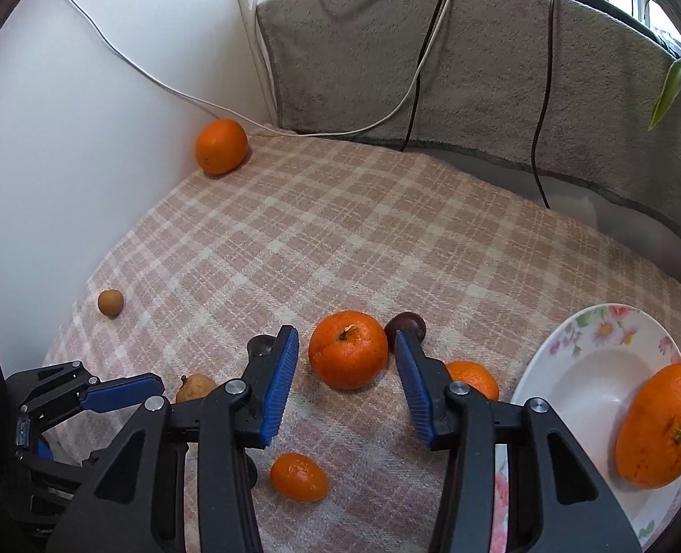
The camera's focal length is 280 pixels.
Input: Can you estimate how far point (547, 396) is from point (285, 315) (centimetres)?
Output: 16.2
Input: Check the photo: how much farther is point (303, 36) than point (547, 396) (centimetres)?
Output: 12.7
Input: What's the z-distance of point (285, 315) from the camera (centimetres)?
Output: 17.6
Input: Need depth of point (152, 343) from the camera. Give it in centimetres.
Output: 17.2
